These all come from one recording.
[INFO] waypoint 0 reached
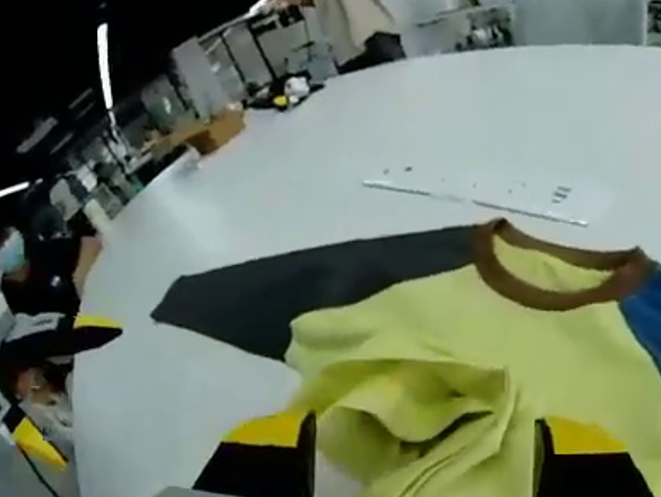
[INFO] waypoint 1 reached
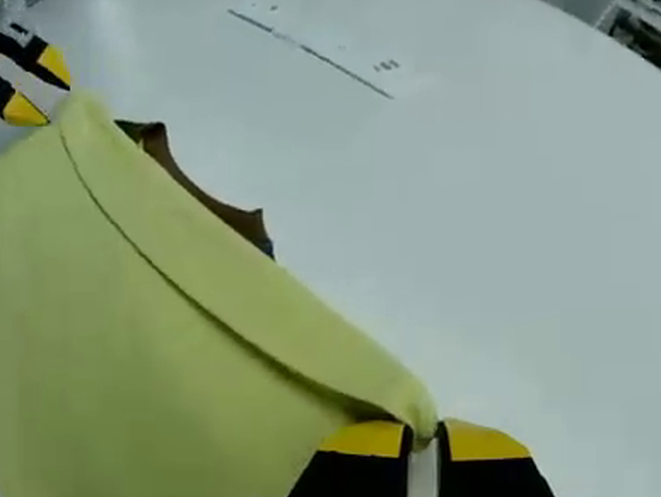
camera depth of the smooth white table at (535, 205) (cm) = 19
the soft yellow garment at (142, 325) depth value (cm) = 14
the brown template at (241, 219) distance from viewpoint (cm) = 17
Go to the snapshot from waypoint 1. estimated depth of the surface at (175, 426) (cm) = 12
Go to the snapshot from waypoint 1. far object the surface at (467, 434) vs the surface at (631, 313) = surface at (631, 313)
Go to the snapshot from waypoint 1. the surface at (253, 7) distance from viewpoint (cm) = 37
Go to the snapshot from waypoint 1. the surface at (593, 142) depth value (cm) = 23
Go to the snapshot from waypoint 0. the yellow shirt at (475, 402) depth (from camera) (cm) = 16
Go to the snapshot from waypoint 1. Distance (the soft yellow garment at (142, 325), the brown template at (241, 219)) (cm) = 7
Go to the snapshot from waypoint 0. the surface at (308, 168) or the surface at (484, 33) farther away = surface at (484, 33)
